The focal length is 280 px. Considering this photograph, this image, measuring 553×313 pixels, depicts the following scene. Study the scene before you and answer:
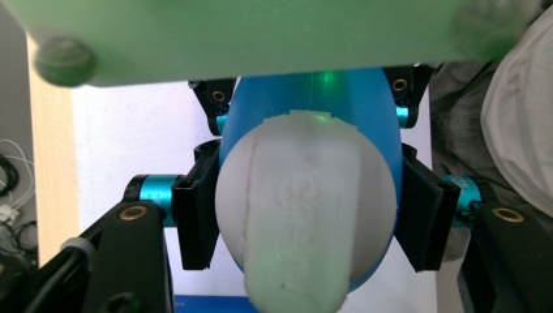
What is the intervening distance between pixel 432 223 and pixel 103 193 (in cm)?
45.4

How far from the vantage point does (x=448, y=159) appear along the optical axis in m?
0.423

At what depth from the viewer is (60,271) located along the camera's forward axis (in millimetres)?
62

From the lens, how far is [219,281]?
0.396m

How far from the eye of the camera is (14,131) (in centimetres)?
119.6

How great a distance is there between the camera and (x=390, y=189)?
0.236ft

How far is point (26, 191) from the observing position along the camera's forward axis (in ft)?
3.922

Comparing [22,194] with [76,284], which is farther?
[22,194]

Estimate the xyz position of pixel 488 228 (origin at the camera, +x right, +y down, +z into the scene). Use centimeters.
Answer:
(4.9, 1.7, 6.5)

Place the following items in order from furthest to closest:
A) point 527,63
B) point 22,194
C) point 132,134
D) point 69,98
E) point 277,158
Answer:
point 22,194, point 69,98, point 132,134, point 527,63, point 277,158

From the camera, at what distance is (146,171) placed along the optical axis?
1.335ft

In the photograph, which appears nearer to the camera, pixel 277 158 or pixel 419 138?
pixel 277 158

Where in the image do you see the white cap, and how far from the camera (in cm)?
(307, 221), 5.7 cm

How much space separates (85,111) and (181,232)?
0.432 meters

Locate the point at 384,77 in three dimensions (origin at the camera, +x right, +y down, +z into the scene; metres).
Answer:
(0.032, -0.024, 0.085)

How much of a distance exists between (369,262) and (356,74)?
50 millimetres

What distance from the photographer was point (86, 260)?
0.067 metres

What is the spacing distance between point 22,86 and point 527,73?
1.626 metres
